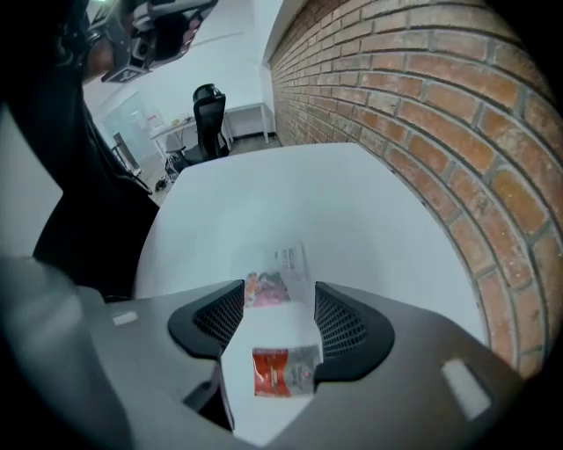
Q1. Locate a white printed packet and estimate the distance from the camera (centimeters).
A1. x=291, y=259, 17.1 cm

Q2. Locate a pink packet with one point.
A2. x=266, y=287

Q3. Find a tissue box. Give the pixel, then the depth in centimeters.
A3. Not found.

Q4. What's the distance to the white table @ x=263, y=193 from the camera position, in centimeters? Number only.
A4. 25.2

